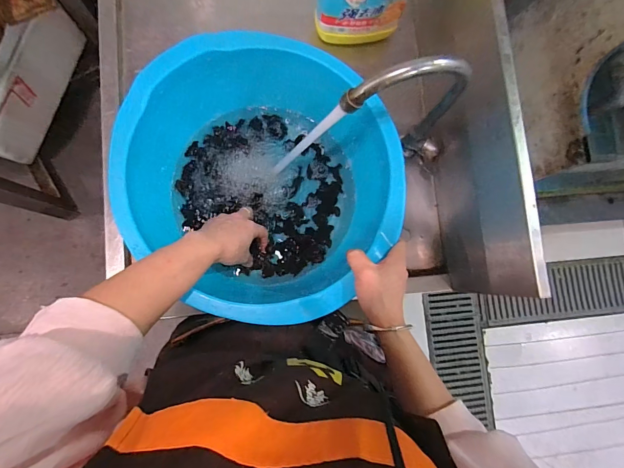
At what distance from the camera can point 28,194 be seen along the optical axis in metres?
1.130

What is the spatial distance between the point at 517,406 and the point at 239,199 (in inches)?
48.35

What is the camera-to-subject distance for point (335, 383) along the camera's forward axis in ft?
1.112

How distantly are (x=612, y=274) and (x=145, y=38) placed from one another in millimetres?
1650

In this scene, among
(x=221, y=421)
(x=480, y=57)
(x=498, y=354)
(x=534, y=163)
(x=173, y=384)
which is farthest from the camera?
(x=498, y=354)

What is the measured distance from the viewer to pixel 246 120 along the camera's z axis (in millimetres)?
618

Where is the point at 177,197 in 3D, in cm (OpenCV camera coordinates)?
(-21.8, -6.0, 57.5)

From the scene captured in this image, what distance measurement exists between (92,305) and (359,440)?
0.267 meters

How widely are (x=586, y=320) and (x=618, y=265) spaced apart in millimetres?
250

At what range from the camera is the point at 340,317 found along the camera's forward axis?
20.76 inches

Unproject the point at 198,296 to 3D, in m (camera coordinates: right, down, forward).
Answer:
(-0.142, 0.079, 0.445)

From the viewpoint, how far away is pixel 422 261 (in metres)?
0.627

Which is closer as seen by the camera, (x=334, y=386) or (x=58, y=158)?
(x=334, y=386)

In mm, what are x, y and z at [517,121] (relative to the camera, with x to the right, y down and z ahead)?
(250, -137, 433)

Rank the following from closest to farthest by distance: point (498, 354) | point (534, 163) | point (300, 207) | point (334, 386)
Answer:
1. point (334, 386)
2. point (300, 207)
3. point (534, 163)
4. point (498, 354)

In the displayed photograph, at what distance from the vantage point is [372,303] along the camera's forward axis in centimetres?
42.0

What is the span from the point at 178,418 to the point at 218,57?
455mm

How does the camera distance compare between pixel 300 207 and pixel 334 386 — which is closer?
pixel 334 386

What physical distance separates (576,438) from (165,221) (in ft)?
5.023

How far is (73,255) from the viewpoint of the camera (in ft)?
4.447

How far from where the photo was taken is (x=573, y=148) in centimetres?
83.3

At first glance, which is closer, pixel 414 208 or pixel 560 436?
pixel 414 208

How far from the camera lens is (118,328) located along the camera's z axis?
0.335 metres
